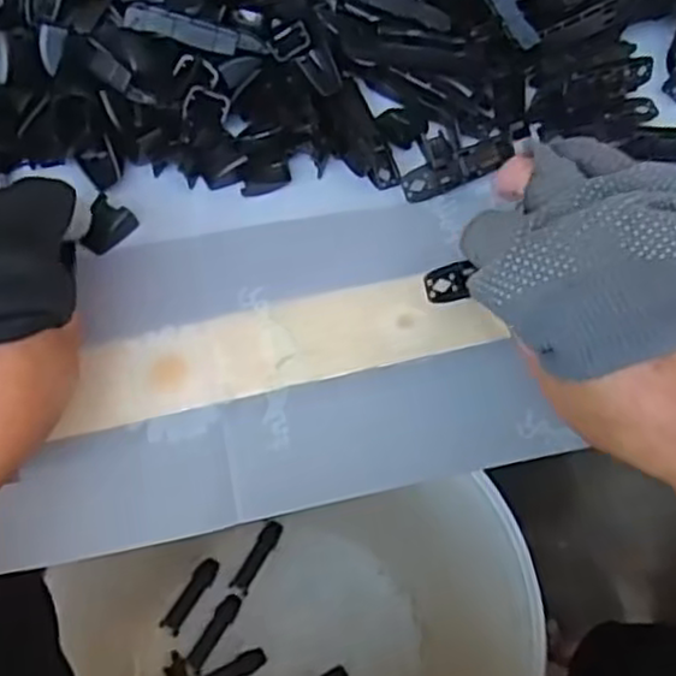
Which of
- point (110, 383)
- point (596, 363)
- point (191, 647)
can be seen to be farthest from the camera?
point (191, 647)

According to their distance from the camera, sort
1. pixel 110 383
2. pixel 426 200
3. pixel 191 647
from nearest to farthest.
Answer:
pixel 110 383 < pixel 426 200 < pixel 191 647

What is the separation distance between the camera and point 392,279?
36.5cm

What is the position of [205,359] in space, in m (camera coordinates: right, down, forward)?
(-0.054, 0.008, 0.349)

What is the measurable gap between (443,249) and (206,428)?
0.412 feet

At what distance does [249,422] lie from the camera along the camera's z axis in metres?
0.34

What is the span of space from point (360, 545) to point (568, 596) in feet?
0.69

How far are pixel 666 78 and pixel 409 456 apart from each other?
0.751 ft

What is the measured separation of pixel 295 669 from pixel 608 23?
595 mm

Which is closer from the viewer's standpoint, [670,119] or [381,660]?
[670,119]

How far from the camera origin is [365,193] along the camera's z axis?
0.38 m

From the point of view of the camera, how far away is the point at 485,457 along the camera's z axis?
363 mm

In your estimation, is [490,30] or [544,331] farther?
[490,30]

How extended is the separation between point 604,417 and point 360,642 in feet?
1.78

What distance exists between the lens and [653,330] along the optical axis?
0.28 meters

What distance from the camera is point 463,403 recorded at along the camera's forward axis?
361 millimetres

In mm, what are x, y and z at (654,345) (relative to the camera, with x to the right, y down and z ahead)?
(107, 3, 282)

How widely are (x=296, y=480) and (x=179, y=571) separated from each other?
474 millimetres

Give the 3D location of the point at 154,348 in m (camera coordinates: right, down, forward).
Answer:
(-0.074, 0.004, 0.350)

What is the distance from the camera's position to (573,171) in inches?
12.60

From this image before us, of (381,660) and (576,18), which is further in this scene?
(381,660)

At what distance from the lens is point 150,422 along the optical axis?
0.34 m

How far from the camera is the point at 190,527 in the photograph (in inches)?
13.91
